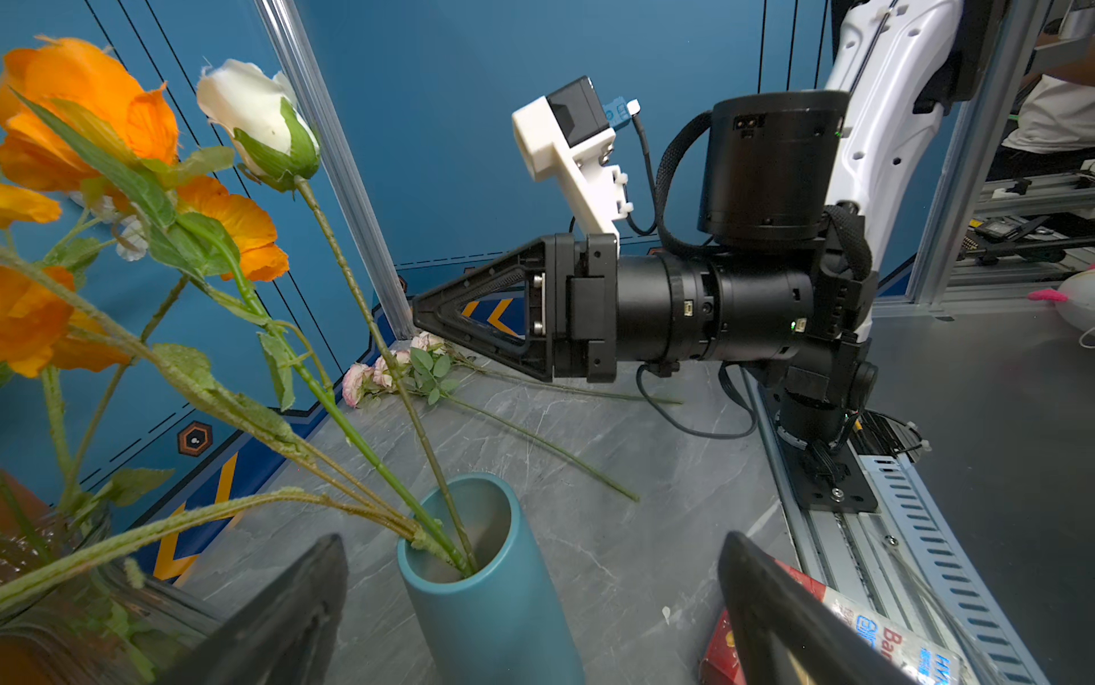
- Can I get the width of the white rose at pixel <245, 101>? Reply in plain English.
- Something like 3.2 centimeters.
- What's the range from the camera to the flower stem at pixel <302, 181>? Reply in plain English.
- It's about 16.8 centimeters away.
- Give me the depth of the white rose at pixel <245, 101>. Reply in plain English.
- The depth is 15.2 centimeters.
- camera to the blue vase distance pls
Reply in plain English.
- Close to 20.2 centimeters.
